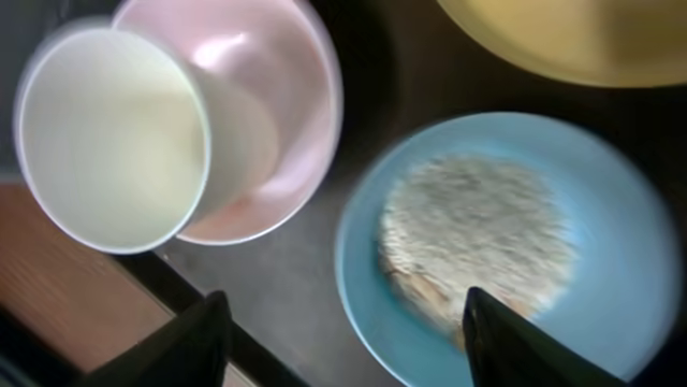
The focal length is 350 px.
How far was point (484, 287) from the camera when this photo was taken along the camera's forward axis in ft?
0.594

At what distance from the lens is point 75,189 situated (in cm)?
13.1

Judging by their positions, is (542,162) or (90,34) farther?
(542,162)

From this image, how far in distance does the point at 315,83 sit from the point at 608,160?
0.147 meters

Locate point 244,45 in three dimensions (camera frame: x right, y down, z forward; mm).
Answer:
(-51, -78, 184)

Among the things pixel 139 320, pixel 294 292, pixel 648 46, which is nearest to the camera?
pixel 648 46

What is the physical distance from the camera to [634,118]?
0.158 m

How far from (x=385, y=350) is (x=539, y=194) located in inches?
4.29

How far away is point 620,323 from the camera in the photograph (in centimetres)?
16.5

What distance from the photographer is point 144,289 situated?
0.736 feet

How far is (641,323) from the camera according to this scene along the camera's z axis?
0.527 ft

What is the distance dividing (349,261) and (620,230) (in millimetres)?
132

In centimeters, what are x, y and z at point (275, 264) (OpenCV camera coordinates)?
(-3.8, 4.3, 20.4)

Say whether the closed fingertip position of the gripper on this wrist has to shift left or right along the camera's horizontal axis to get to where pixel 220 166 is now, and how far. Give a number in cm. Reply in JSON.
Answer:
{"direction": "left", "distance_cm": 4.5}

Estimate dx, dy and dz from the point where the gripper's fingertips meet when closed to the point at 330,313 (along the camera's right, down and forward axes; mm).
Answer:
(-6, 35, 106)

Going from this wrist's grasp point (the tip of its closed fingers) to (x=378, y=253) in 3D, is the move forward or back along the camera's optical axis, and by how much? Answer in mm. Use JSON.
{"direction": "forward", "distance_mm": 96}

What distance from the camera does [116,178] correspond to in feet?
0.457

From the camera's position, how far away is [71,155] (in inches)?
5.10

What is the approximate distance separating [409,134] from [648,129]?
107 millimetres

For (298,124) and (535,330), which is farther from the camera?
(298,124)

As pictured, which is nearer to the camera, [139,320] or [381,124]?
[381,124]

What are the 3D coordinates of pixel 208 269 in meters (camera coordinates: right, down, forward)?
(-0.081, 0.048, 0.214)

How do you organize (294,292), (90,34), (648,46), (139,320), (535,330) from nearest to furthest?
1. (535,330)
2. (90,34)
3. (648,46)
4. (294,292)
5. (139,320)

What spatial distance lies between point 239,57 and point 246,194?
0.074 m

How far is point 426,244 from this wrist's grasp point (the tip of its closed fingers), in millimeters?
101

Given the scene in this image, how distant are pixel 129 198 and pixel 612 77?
0.711 feet

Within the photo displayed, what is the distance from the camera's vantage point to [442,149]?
177 millimetres
